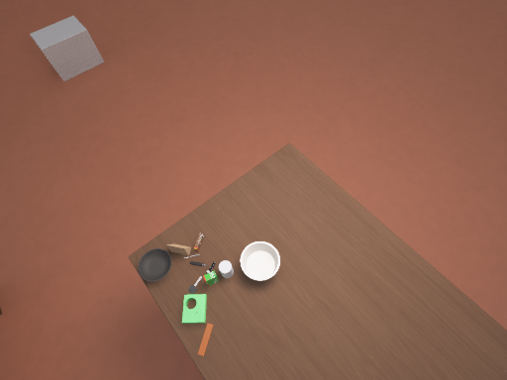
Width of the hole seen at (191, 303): 0.030 meters
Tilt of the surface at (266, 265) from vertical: 90 degrees
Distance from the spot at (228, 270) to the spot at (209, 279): 0.055 meters
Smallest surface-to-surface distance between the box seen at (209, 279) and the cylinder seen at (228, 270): 0.013 meters
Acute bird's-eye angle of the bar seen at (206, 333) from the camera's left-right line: 75 degrees
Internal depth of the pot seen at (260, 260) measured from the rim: 0.042 meters
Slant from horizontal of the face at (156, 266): 0 degrees
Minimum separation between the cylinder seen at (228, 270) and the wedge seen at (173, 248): 0.110 meters
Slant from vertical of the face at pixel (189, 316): 89 degrees
